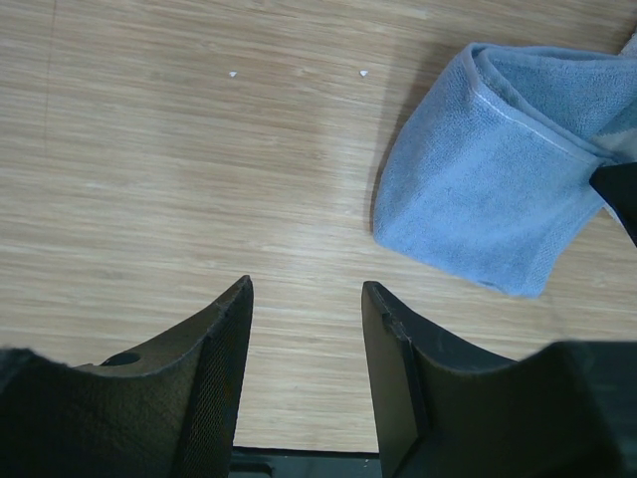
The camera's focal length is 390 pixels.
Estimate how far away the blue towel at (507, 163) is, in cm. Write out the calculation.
True size ≈ 15.6 cm
Opposite edges: (463, 277), (552, 48)
Apparent size = √((552 − 463)² + (277 − 48)²) = 246 px
Depth = focal length × true size ÷ apparent size = 390 × 15.6 ÷ 246 = 24.7 cm
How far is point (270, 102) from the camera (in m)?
0.25
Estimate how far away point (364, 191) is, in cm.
27.3
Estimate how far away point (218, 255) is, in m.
0.28
